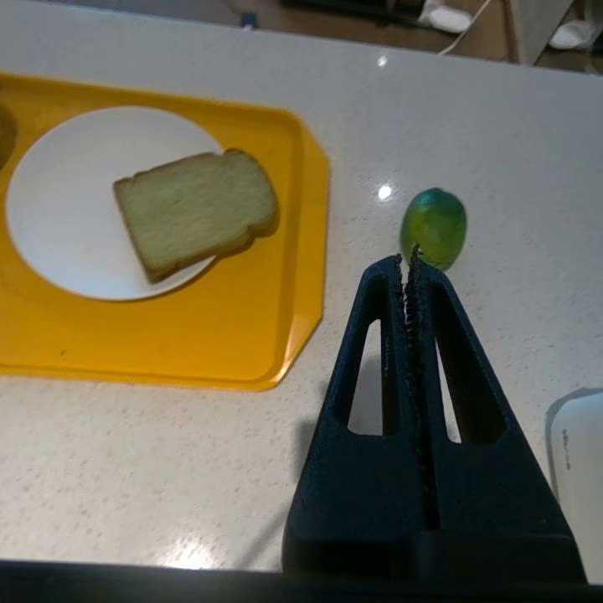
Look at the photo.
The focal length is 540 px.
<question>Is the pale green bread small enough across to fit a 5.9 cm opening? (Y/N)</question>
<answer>N</answer>
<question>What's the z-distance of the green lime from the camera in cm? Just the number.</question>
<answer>49.7</answer>
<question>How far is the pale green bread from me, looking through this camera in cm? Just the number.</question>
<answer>48.4</answer>
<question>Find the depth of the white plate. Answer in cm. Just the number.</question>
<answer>51.7</answer>
